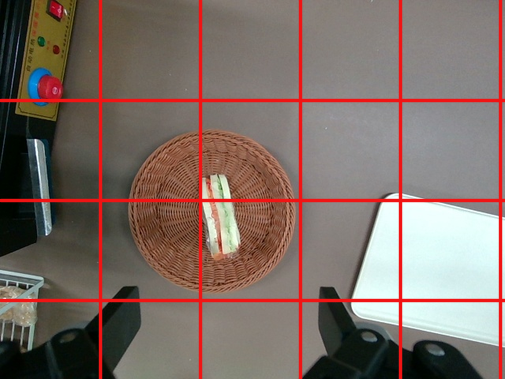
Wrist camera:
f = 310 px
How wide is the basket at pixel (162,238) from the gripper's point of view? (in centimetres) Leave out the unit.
29.8

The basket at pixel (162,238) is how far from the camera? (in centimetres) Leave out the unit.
58.5

